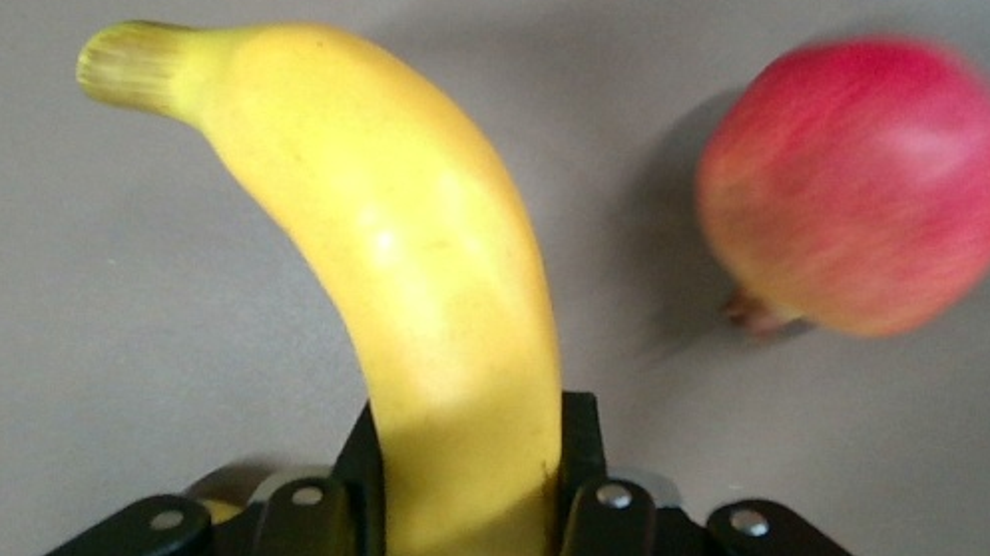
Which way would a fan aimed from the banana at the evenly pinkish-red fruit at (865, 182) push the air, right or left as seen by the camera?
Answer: Right
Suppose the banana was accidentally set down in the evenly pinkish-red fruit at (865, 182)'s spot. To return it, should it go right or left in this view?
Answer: Left
